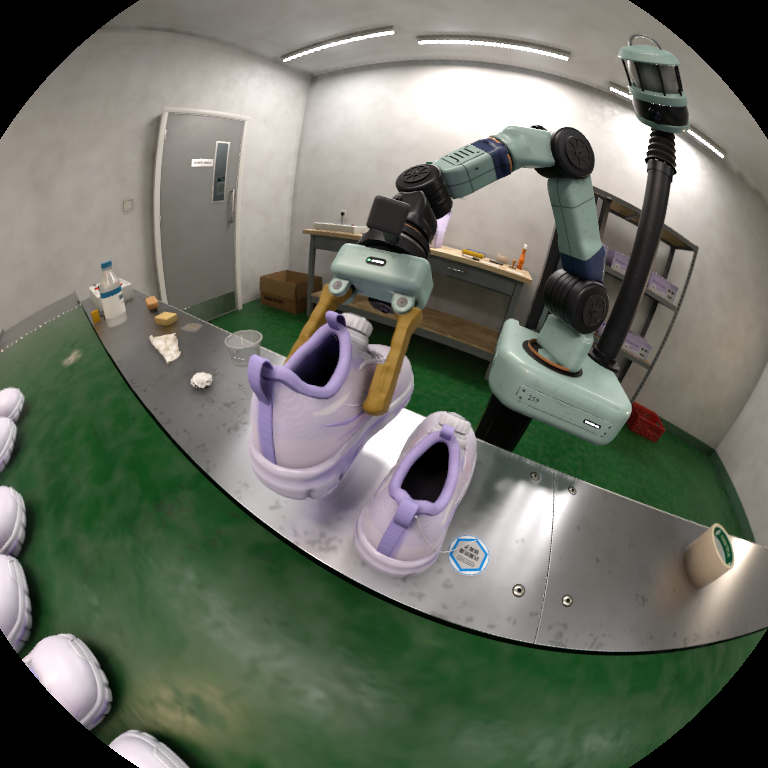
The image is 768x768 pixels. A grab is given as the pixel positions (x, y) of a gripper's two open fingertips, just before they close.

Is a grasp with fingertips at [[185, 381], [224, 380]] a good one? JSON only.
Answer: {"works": true}

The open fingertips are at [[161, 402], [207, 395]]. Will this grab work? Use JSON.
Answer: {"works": false, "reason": "misses"}

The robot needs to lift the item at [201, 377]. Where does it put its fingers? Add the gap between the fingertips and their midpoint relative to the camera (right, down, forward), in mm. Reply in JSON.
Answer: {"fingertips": [[186, 390], [218, 379]], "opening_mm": 57, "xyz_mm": [-291, 1, 375]}

